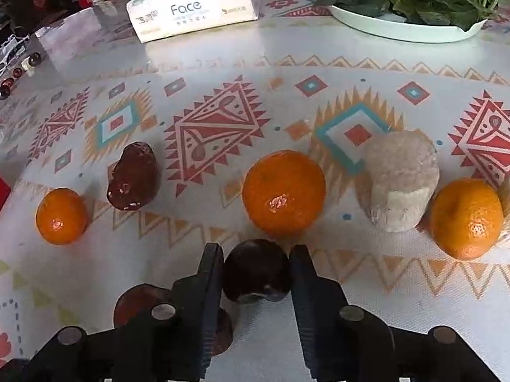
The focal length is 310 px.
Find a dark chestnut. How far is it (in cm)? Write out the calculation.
Pixel: (256, 267)
Edges: (256, 239), (256, 299)
Span in the image = 299 - 239 = 60 px
Actual span ≈ 2.2 cm
Distance from the camera = focal length × actual span / span in the image = 310 × 2.2 / 60 = 11.4 cm
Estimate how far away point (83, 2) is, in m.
2.163
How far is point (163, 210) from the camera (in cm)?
16.4
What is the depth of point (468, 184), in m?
0.097
